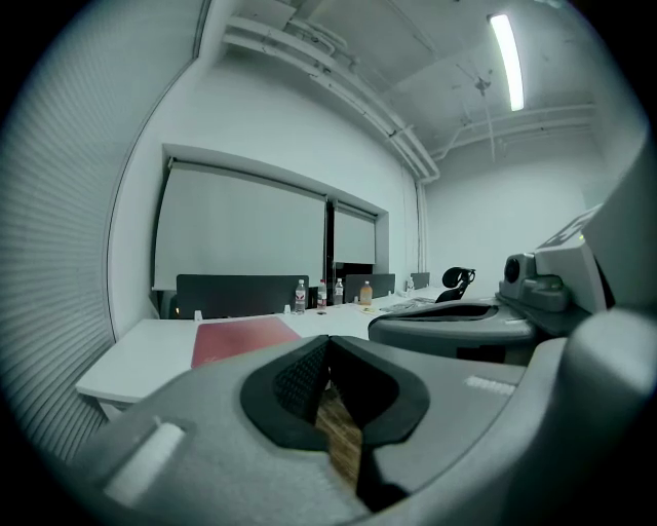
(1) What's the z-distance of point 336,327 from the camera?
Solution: 80.1 cm
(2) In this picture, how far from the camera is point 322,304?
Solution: 108.3 cm
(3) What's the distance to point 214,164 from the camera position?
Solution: 82.8 cm
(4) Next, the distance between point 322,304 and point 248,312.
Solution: 49.8 cm
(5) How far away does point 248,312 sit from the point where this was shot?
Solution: 84.5 cm
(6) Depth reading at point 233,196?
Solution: 93.3 cm
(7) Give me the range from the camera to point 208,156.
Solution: 74.4 cm
